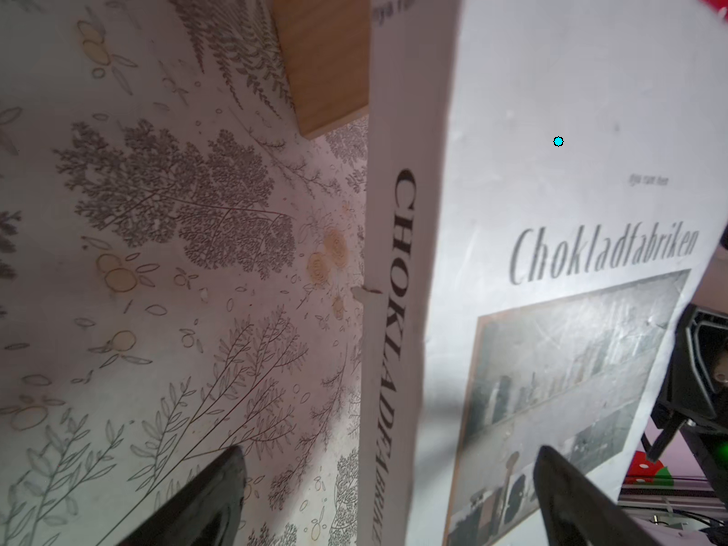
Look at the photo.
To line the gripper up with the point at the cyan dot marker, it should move 4.2 cm to the right and 8.4 cm up.
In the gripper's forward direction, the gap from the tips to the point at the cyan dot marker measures 2.1 cm.
